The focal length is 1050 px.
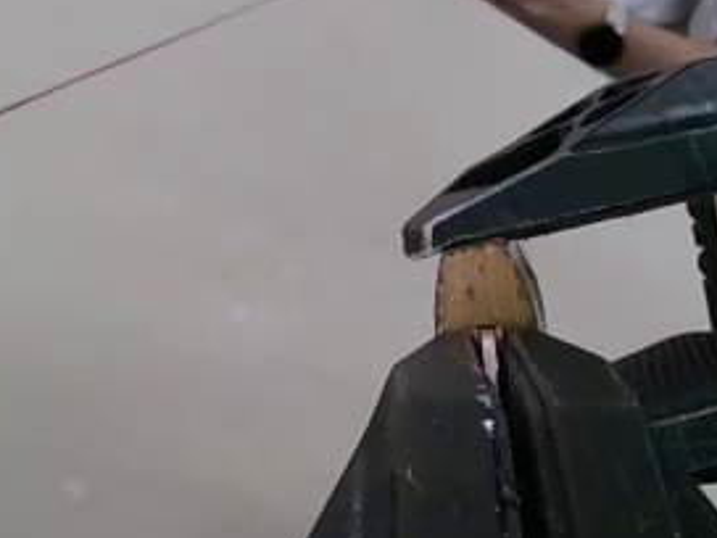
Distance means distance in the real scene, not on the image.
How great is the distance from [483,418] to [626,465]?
11 mm

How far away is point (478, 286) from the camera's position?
100mm

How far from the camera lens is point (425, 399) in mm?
79

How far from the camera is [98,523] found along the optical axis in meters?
0.219

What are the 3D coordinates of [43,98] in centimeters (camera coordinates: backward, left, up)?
(-34.5, 10.3, 5.6)

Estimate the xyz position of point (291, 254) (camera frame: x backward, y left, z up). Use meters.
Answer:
(-0.339, 0.021, 0.004)

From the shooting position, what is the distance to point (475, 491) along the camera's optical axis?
0.068m

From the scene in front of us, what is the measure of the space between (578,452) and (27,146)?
27.8 cm

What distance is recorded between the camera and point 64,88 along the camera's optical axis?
0.356 metres

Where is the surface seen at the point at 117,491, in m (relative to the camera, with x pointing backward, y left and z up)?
(-0.227, 0.052, -0.049)

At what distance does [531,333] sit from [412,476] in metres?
0.024

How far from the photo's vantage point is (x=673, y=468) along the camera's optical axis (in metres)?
0.072

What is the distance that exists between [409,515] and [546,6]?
89.0 cm

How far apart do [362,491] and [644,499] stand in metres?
0.019

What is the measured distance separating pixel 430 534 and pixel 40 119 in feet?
0.968

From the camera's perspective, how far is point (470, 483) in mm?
69

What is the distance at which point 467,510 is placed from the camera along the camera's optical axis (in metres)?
0.067

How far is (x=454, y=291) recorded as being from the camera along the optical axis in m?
0.101
